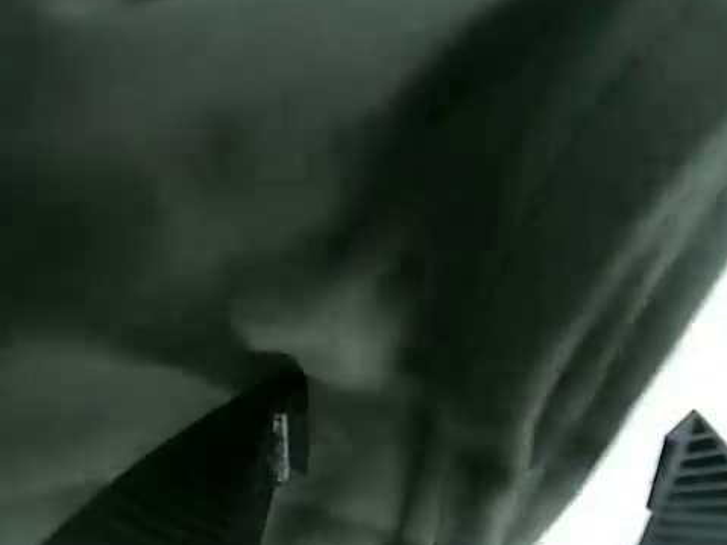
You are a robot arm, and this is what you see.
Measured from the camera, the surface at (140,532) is 0.087 m away.
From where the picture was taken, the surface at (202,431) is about 0.109 m away.
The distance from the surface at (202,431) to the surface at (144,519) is 0.021 m.
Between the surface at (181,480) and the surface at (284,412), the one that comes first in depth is the surface at (181,480).
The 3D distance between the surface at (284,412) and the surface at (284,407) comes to 0.001 m.
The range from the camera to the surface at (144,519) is 0.089 m.
